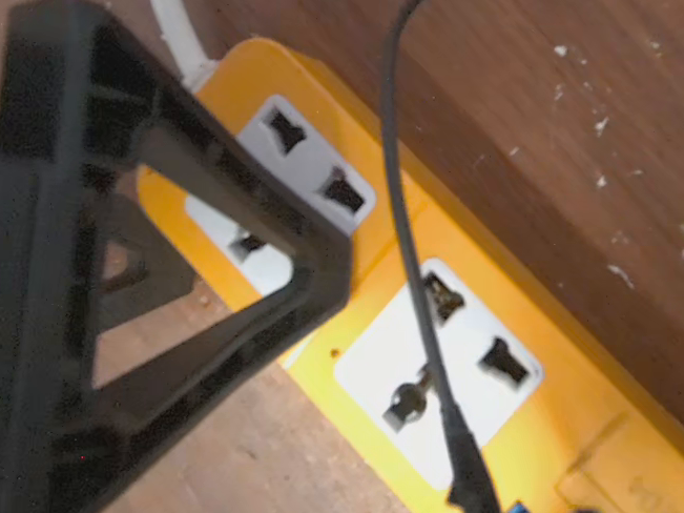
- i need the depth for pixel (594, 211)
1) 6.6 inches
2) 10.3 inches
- 1)
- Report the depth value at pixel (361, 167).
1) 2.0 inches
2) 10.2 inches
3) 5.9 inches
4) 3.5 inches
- 3)
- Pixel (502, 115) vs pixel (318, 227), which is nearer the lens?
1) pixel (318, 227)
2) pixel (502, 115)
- 1)
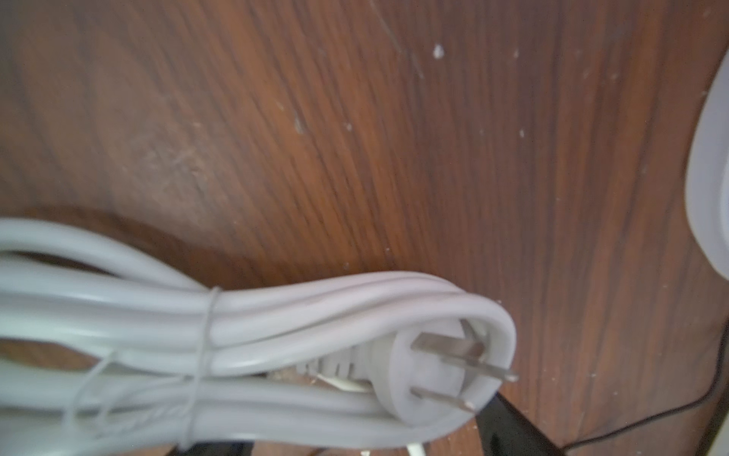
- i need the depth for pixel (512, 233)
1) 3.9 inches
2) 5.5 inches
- 1)
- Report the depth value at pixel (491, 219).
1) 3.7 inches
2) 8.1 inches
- 1)
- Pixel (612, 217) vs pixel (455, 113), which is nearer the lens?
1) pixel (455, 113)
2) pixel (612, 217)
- 1)
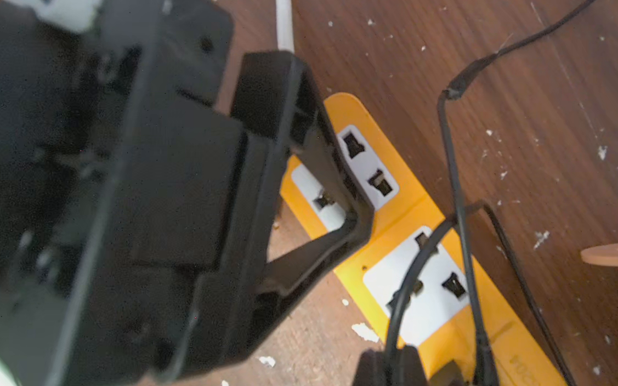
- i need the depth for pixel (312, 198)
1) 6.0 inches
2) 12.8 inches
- 1)
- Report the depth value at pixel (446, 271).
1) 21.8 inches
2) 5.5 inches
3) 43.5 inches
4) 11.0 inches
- 2)
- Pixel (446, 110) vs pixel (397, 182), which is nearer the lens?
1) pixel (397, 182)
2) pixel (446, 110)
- 1)
